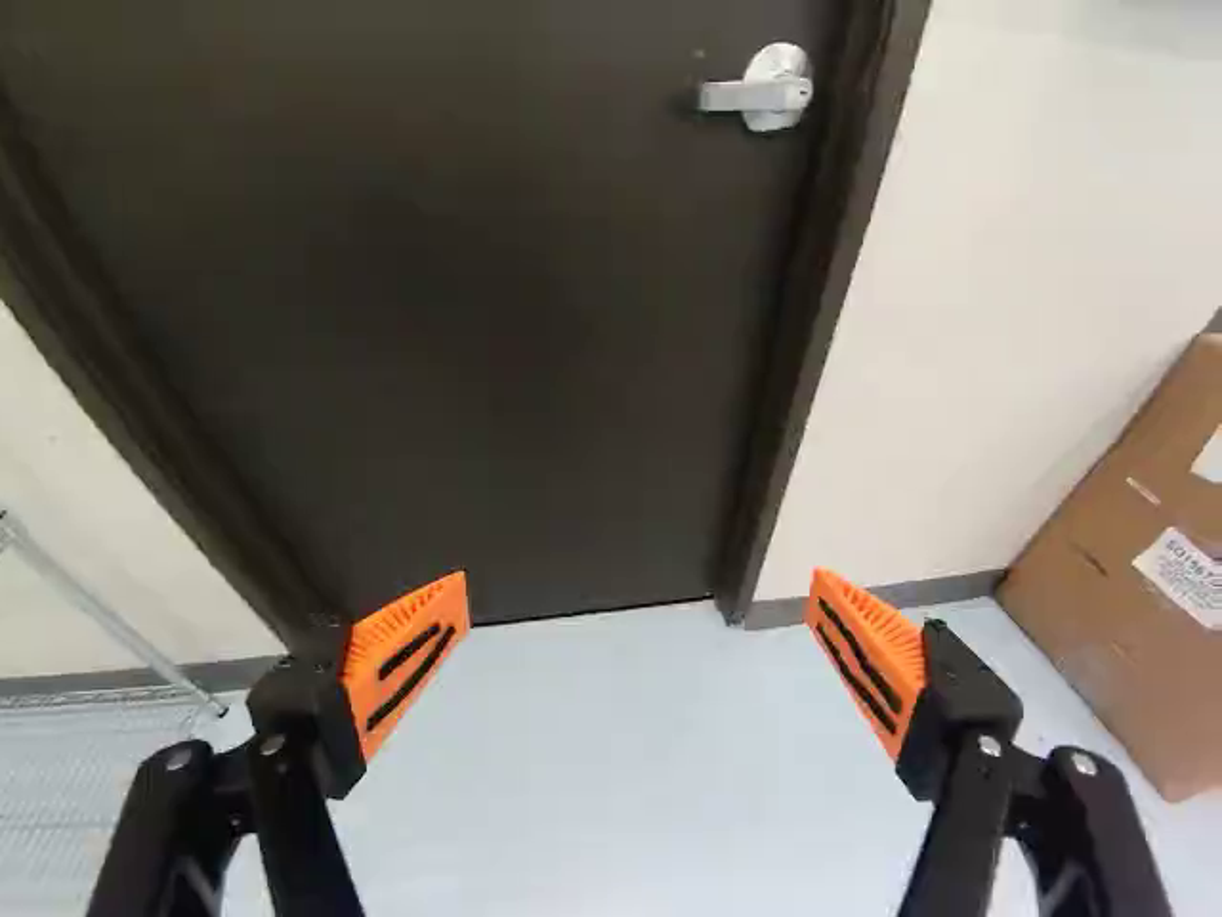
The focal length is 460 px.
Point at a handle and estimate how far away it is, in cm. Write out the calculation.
Pixel: (764, 90)
Opposite edges: (699, 87), (812, 87)
Size in the image = 812 - 699 = 113 px
Actual size ~ 11.6 cm
Distance = focal length * actual size / size in the image = 460 * 11.6 / 113 = 47.2 cm
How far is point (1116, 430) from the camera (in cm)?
90.5
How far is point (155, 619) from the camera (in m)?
0.846
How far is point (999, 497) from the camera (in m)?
0.980
